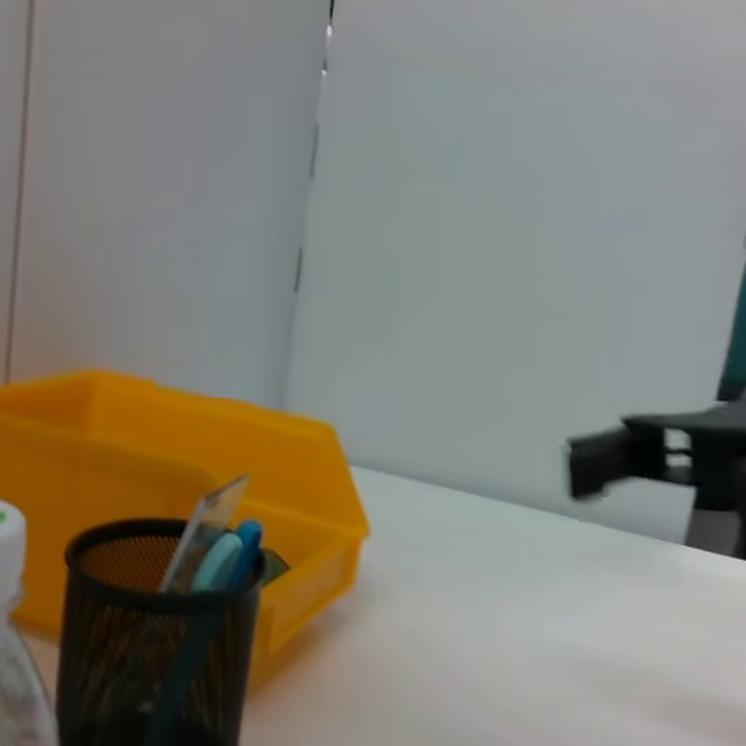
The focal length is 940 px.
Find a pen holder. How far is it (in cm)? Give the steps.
Pixel: (153, 675)
Edge pixels: (62, 628), (250, 640)
Span in pixels = √((250 - 62)² + (640 - 628)²) = 188 px
Real span ≈ 7.5 cm
Distance = focal length × real span / span in pixels = 940 × 7.5 / 188 = 37.5 cm
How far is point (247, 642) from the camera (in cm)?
39.3
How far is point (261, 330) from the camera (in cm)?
89.1
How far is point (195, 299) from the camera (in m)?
0.766
